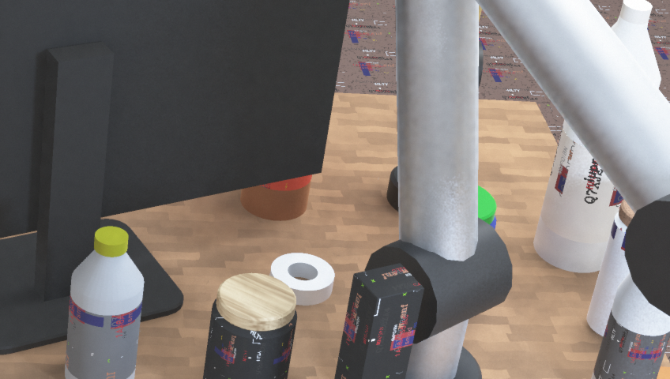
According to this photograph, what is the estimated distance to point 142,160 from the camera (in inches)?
63.93

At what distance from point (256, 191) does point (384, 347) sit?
42.7 cm

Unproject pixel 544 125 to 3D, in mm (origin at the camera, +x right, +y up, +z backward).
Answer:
(268, 81, -2088)

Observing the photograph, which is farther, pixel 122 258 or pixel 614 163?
pixel 122 258

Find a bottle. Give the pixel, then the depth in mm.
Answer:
(104, 311), 1471 mm

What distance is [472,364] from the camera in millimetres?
1591

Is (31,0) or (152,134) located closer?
(31,0)

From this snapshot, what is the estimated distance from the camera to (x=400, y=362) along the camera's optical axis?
4.729 ft

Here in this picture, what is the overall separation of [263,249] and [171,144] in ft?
0.64

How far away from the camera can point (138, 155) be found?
161.7 centimetres

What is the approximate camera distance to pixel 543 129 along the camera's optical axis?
208.1 cm

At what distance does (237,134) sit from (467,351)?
322mm

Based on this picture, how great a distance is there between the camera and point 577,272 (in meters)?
1.81

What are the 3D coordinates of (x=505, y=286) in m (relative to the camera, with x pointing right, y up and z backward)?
(0.158, -0.090, -1.521)

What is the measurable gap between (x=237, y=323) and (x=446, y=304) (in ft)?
0.62

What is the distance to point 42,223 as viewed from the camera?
158.3 centimetres

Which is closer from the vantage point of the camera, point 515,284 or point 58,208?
point 58,208

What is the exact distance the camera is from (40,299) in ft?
5.31
